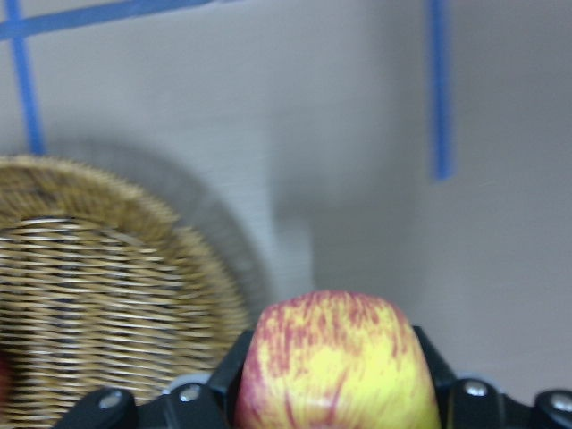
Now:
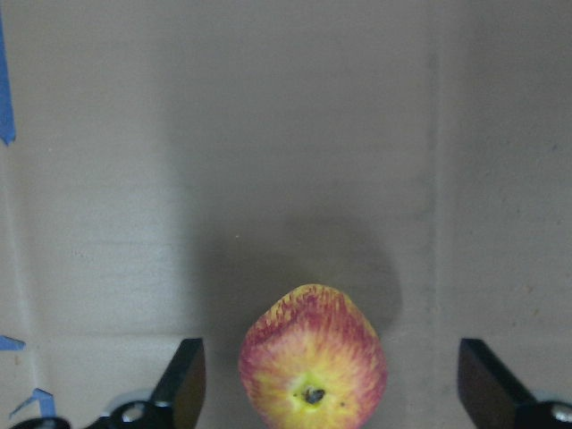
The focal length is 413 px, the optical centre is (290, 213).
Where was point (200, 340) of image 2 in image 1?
on the gripper
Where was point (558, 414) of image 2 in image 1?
on the gripper
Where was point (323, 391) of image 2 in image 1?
out of view
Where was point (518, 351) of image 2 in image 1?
out of view
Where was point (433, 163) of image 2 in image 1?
out of view
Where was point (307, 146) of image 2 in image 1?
out of view
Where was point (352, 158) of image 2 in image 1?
out of view
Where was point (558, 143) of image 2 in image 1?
out of view
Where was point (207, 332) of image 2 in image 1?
out of view
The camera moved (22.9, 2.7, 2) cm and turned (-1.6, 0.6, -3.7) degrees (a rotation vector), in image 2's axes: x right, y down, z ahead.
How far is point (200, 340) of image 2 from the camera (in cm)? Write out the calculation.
Match in image 1: it moves with the camera, so can't triangulate
Estimated depth ≈ 14.5 cm
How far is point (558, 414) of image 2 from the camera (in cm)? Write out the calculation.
Match in image 1: it moves with the camera, so can't triangulate
Estimated depth ≈ 10.1 cm
